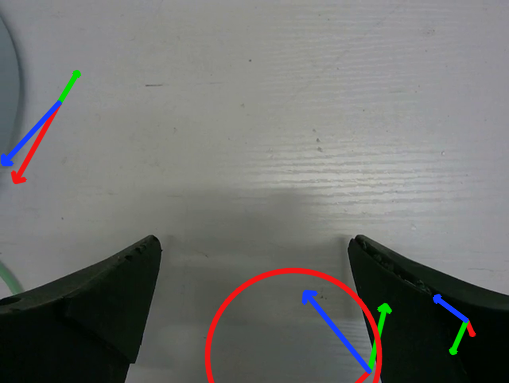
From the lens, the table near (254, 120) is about 17 cm away.
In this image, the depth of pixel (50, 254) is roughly 17 cm.
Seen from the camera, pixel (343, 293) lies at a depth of 16 cm.
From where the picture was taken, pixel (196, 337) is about 16 cm away.
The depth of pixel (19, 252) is 17 cm.
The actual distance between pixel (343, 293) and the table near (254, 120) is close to 10 cm.
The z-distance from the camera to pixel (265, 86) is 17 cm.
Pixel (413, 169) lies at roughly 16 cm from the camera.
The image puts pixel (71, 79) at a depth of 18 cm.
